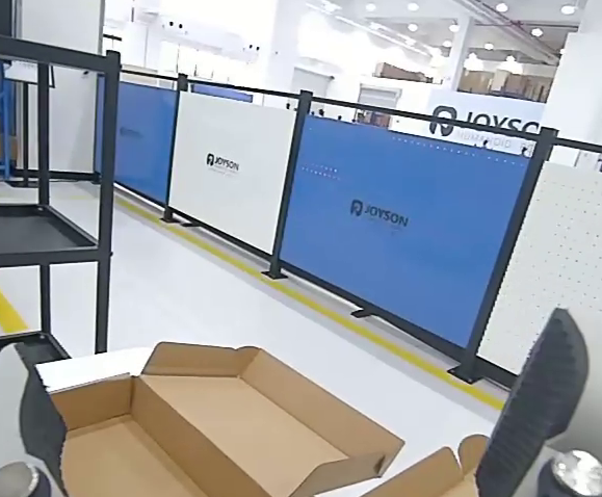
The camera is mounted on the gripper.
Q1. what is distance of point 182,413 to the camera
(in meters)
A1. 0.633 meters.

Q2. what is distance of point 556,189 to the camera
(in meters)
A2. 1.773 meters.

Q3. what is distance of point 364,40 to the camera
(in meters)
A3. 5.773 meters.

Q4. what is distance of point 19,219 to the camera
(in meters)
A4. 1.035 meters.

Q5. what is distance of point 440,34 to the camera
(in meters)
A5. 5.880 meters.

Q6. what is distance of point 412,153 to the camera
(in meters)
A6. 2.254 meters.

